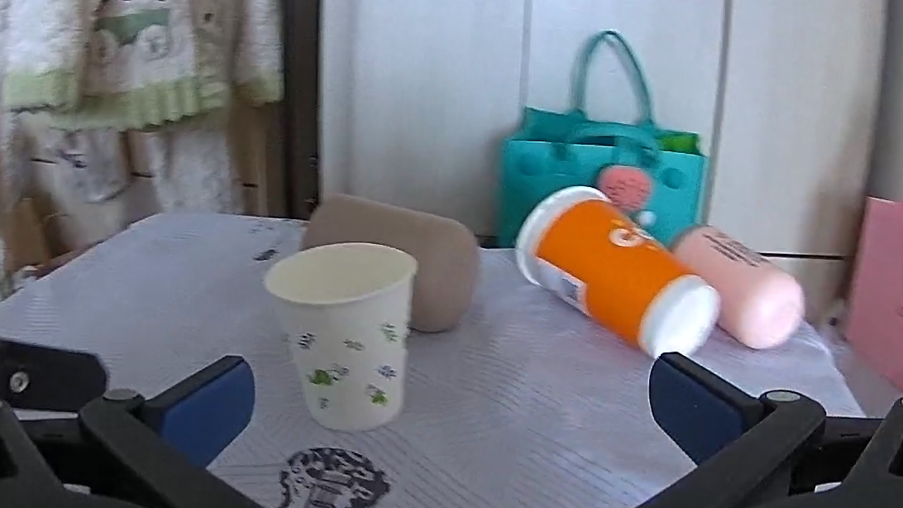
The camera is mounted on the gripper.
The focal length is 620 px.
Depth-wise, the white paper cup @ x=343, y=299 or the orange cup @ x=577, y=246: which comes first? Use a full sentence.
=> Of the two, the white paper cup @ x=343, y=299 and the orange cup @ x=577, y=246, the one nearest the camera is the white paper cup.
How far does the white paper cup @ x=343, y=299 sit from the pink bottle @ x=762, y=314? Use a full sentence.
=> The 3D distance between the pink bottle @ x=762, y=314 and the white paper cup @ x=343, y=299 comes to 11.0 inches.
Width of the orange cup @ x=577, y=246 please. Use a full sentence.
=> Width-wise, the orange cup @ x=577, y=246 comes in at 2.6 inches.
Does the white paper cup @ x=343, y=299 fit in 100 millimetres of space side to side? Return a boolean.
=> true
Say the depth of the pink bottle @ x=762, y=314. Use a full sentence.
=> The pink bottle @ x=762, y=314 lies at roughly 14.6 inches from the camera.
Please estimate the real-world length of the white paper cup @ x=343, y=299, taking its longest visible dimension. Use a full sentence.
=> The maximum extent of the white paper cup @ x=343, y=299 is roughly 3.7 inches.
